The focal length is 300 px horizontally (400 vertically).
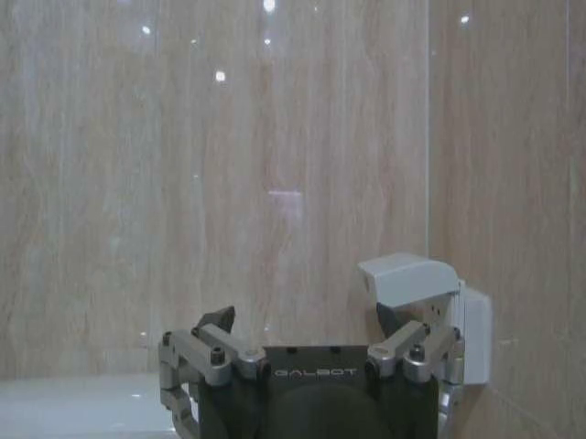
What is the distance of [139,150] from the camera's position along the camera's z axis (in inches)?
19.03

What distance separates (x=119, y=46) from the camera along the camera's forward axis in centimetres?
48.9

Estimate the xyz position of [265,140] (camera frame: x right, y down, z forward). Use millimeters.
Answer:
(-49, -106, 494)

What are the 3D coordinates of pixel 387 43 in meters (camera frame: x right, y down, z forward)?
(0.164, -0.240, 0.519)

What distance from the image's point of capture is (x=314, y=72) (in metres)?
0.507

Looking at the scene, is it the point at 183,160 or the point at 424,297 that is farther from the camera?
the point at 183,160

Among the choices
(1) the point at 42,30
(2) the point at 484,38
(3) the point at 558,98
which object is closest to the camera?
(3) the point at 558,98

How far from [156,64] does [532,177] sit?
1.828 ft

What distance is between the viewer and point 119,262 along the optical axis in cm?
47.2

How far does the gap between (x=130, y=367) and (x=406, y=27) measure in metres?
0.635

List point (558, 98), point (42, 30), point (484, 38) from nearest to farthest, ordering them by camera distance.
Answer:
point (558, 98) → point (484, 38) → point (42, 30)

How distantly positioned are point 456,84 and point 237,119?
363 mm

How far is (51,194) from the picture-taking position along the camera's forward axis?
1.535 ft

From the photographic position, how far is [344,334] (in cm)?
47.5

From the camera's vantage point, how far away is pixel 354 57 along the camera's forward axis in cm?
51.3

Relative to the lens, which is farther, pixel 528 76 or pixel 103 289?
pixel 103 289

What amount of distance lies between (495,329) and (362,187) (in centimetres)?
24.2

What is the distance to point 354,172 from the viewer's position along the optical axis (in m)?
0.497

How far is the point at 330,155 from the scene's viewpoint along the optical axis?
0.497 metres

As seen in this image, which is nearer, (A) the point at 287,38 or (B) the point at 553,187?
(B) the point at 553,187

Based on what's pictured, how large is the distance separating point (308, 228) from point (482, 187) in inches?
10.34

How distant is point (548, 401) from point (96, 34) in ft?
2.437

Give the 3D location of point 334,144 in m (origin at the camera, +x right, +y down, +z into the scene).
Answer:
(0.067, -0.102, 0.499)
